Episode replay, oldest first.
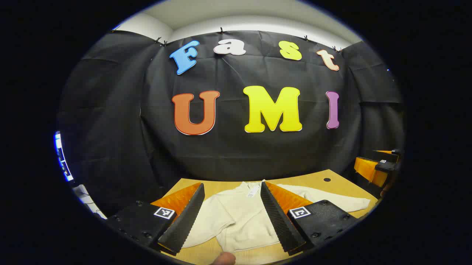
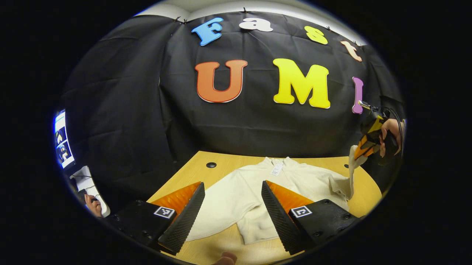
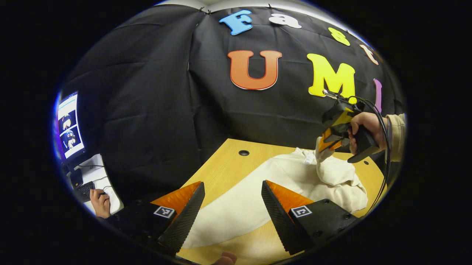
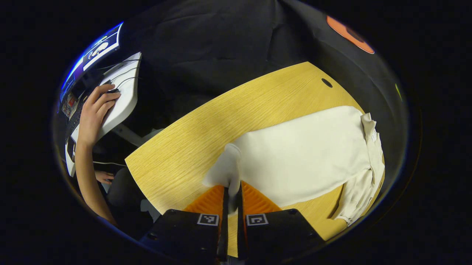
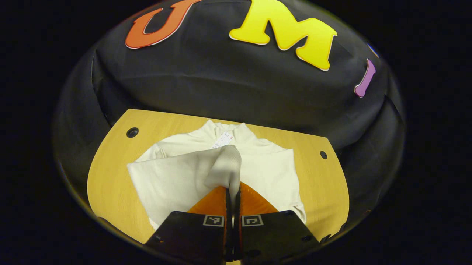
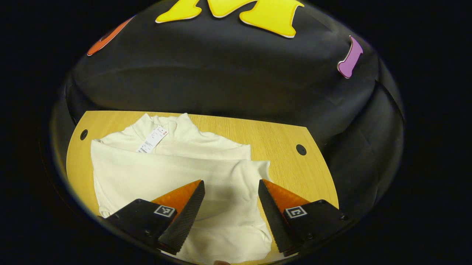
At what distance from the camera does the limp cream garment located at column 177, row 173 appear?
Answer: 22.2 centimeters
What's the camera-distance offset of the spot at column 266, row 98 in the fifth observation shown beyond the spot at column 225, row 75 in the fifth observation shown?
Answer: 6.6 centimeters
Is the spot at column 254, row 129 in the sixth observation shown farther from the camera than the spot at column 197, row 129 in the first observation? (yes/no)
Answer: no
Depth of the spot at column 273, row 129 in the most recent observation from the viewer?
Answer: 42.6 centimeters
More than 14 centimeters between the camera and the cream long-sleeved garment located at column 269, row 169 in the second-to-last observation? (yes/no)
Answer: yes
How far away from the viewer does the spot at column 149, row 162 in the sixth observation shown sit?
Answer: 21.9 centimeters
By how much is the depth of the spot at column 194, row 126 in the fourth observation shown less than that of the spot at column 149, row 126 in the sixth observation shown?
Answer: 10.5 centimeters
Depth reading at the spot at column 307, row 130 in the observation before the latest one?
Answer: 49.8 centimeters
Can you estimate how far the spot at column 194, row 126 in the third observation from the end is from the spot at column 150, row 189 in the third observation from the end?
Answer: 13.7 centimeters
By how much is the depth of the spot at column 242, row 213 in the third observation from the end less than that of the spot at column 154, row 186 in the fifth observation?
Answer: 13.6 centimeters
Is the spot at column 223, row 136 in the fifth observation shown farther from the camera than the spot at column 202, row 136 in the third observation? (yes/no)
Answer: no
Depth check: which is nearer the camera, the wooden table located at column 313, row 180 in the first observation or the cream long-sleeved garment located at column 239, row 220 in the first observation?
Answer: the cream long-sleeved garment
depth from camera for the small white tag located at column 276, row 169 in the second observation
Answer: 52.1 centimeters
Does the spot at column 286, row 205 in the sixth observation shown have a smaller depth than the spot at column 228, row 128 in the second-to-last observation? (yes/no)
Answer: yes
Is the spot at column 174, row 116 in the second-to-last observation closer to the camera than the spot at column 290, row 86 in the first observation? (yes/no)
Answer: yes
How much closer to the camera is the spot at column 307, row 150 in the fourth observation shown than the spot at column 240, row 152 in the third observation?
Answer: 40.5 centimeters
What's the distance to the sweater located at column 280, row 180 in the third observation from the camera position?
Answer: 34.9 centimeters
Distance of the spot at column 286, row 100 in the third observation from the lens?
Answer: 55.4 centimeters
